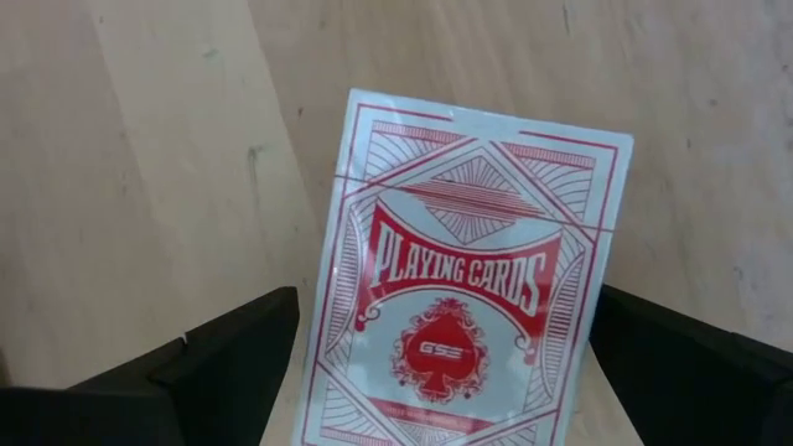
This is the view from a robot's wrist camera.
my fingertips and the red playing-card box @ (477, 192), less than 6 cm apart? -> yes
